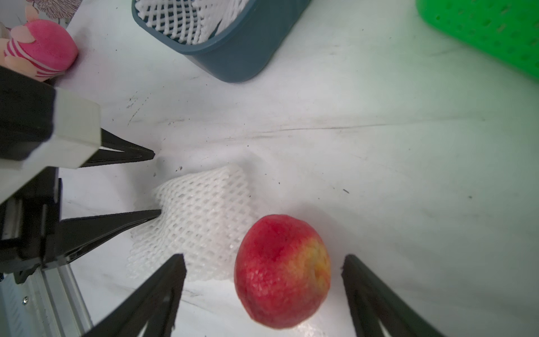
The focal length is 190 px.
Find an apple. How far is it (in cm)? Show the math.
Pixel: (281, 271)
Endpoints: (236, 256), (329, 290)
Span in pixels = √((329 − 236)² + (290 − 256)²) = 99 px
Real span ≈ 5.4 cm
Distance from the camera = focal length × real span ÷ span in pixels = 190 × 5.4 ÷ 99 = 10.4 cm
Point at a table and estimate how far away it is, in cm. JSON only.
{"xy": [379, 146], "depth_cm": 14.2}
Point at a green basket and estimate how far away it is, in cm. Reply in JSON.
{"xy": [481, 32], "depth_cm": 11.7}
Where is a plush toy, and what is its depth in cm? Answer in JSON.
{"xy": [43, 55], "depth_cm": 32.5}
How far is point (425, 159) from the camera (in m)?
0.13
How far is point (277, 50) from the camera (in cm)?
19.4
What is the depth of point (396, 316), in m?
0.06
